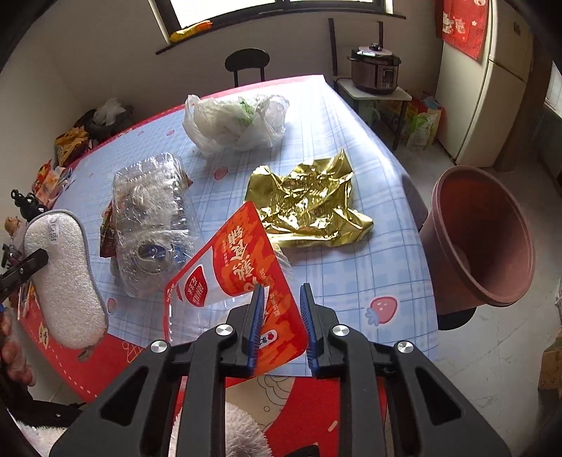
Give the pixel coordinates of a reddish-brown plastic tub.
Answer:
(485, 239)

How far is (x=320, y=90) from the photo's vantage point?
0.41m

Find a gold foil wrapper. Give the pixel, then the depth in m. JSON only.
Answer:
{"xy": [309, 204], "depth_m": 0.247}

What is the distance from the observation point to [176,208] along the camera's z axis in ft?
0.76

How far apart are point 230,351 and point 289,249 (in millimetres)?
171

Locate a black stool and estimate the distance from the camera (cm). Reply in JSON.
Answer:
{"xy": [246, 63], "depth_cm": 79.4}

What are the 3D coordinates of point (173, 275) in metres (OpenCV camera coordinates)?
(-0.114, 0.045, 0.211)

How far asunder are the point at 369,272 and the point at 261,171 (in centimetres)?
17.3

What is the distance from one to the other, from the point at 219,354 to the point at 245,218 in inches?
4.29

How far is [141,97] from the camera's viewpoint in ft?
3.40

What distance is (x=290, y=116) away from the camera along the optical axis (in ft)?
1.23

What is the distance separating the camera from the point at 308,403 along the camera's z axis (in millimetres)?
156

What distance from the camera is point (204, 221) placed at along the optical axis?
0.28 meters

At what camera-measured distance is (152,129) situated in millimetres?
505

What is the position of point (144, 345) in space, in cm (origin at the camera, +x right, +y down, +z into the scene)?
(-17.1, 14.1, 20.9)

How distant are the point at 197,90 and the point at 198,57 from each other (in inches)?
9.68

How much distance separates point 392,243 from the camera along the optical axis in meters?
0.18

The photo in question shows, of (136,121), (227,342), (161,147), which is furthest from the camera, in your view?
(136,121)

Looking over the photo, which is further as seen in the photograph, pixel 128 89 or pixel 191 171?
pixel 128 89

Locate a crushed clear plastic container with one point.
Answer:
(151, 218)

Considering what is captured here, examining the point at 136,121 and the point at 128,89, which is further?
the point at 136,121

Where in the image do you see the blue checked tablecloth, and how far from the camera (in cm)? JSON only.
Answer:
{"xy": [351, 267], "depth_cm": 20.2}

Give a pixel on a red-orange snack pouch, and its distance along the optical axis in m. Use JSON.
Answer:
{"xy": [239, 281], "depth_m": 0.135}
